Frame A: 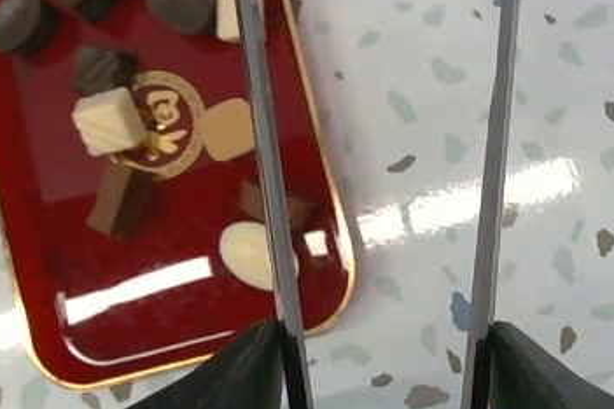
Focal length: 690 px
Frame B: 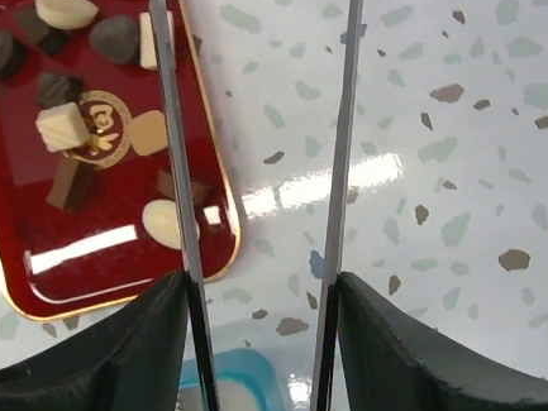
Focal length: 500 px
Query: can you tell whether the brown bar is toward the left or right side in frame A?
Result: left
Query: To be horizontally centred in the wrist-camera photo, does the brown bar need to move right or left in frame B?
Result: right
